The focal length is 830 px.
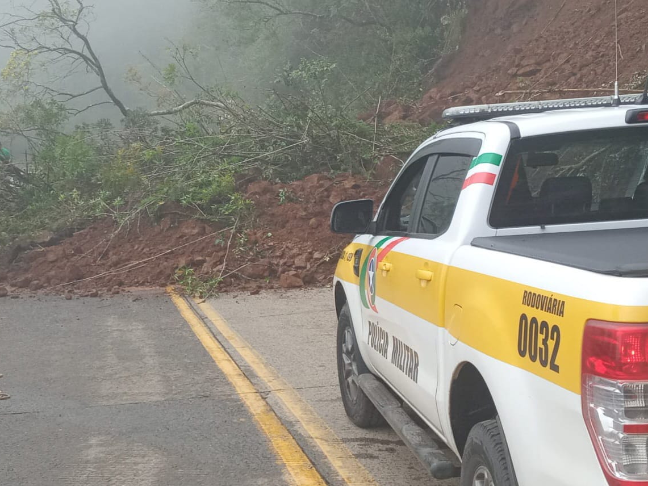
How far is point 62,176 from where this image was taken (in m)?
16.9

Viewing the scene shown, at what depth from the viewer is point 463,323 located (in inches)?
125

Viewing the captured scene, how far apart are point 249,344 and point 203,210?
583cm

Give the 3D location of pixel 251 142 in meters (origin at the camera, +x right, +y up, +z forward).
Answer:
(-1.34, 1.86, 15.36)

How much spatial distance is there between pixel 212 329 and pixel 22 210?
27.7 feet

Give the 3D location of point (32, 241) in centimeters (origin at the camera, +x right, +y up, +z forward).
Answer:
(-506, 3, 1440)

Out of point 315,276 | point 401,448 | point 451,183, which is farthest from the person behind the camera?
point 315,276

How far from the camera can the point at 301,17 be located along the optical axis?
27748 millimetres

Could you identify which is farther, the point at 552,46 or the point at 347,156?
the point at 552,46

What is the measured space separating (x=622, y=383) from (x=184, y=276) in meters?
10.6

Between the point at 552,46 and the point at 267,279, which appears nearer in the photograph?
the point at 267,279

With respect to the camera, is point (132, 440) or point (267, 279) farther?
point (267, 279)

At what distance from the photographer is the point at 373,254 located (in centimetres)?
487

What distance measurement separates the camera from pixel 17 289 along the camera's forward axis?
41.1ft

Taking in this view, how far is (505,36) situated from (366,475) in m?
20.1

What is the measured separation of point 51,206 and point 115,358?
8712 millimetres

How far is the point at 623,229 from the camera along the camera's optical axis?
355cm

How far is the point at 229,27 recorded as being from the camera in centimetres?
3281

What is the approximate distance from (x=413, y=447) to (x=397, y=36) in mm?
22614

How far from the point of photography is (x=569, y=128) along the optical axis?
3822 mm

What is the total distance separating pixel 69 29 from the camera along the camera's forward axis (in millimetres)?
21724

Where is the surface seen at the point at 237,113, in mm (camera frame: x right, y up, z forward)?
(-1674, 2502, 15948)

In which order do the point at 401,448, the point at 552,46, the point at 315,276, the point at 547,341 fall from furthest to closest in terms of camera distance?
the point at 552,46 > the point at 315,276 > the point at 401,448 > the point at 547,341
